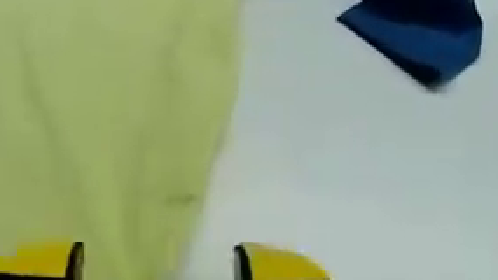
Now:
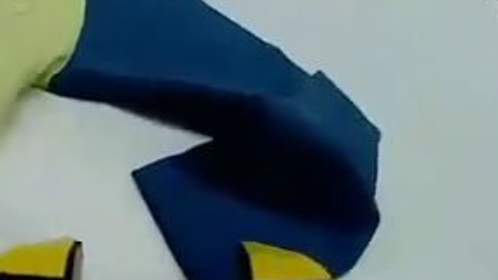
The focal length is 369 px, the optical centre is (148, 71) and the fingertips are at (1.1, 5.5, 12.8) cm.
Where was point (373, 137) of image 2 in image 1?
out of view
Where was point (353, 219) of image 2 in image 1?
[467, 23]
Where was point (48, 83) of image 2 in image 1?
out of view
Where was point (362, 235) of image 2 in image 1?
[476, 34]
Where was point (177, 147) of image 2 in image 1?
[351, 3]
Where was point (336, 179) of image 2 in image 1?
out of view
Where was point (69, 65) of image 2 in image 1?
out of view
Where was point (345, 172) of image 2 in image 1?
out of view
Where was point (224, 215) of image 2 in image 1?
[397, 31]
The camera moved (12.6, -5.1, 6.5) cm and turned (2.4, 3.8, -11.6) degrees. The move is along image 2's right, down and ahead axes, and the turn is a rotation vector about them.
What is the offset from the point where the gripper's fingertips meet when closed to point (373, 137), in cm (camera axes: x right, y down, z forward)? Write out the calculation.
Same point in image 1: out of view, so can't triangulate
Depth by eye ~ 15.6 cm
Right of the camera ~ 11.1 cm
Down from the camera ~ 3.2 cm
Offset = (right, down, depth) - fingertips = (11.1, 3.2, 15.6) - (1.1, 5.5, 12.8) = (10.0, -2.3, 2.8) cm
Between the fingers? no
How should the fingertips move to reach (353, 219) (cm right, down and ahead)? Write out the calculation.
Same point in image 1: (467, 23)
Lens distortion: too large to triangulate
Depth by eye ~ 14.7 cm
Right of the camera ~ 9.8 cm
Down from the camera ~ 7.1 cm
Offset = (right, down, depth) - fingertips = (9.8, 7.1, 14.7) - (1.1, 5.5, 12.8) = (8.7, 1.6, 1.9) cm
Between the fingers? no
